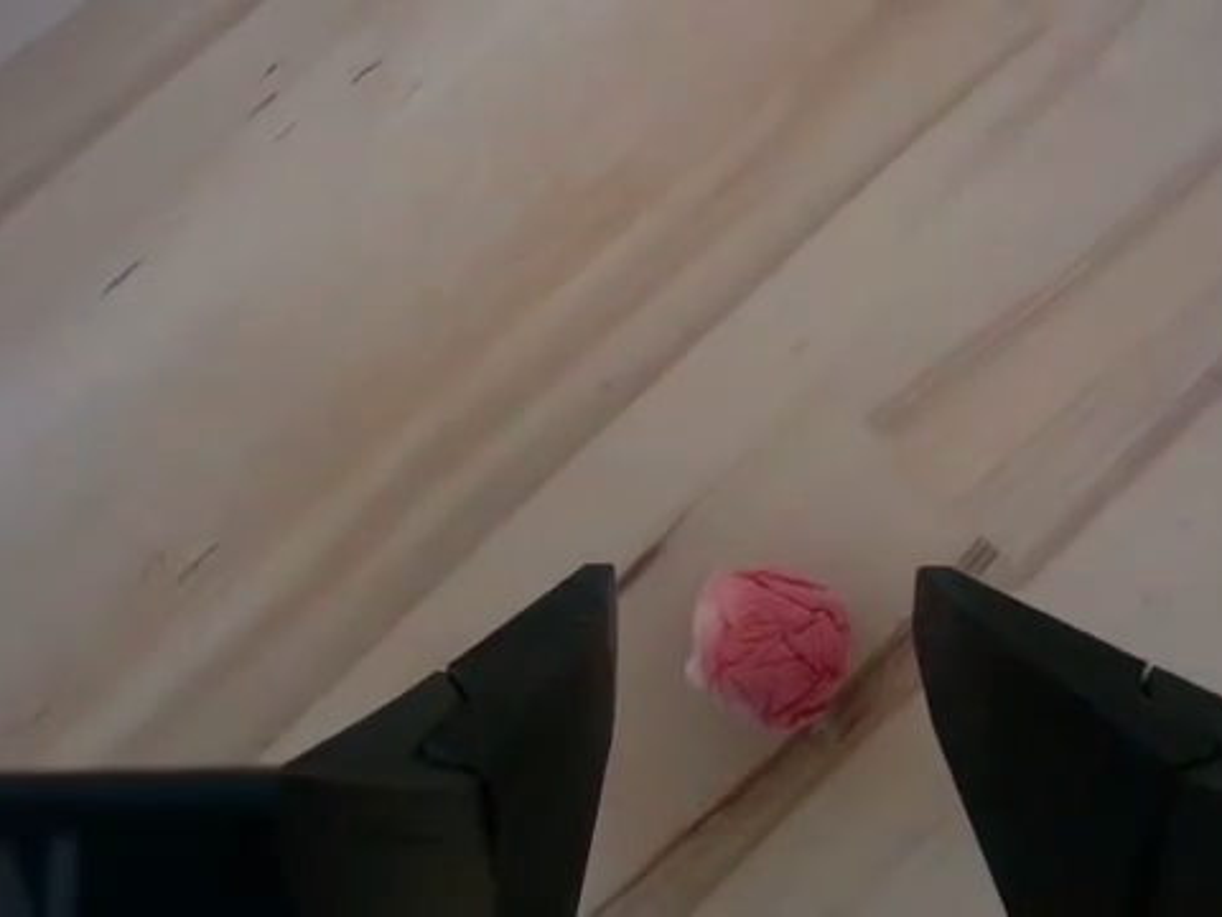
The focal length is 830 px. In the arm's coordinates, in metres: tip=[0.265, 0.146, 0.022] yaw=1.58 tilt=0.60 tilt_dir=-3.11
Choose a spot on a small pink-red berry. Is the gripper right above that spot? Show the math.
Small pink-red berry: at (770, 648)
Spot straight below the gripper: (761, 620)
Gap right in the picture ~ 0.002 m
Gap up in the picture ~ -0.004 m
Picture right, in the arm's axes = (cos(yaw), sin(yaw)) = (cos(1.58), sin(1.58)) = (-0.009, 1.000)
Picture up, in the arm's axes = (-sin(yaw), cos(yaw)) = (-1.000, -0.009)
Move = gap right * picture right + gap up * picture up = 0.002 * (-0.009, 1.000) + (-0.004) * (-1.000, -0.009) = (0.004, 0.002) m
Goal = tip + move = (0.265, 0.146) + (0.004, 0.002) = (0.269, 0.148) m
Distance to move = sqrt(0.004**2 + 0.002**2) = 0.004 m
Lined up (within 0.02 m)? 0.004 < 0.02, so yes
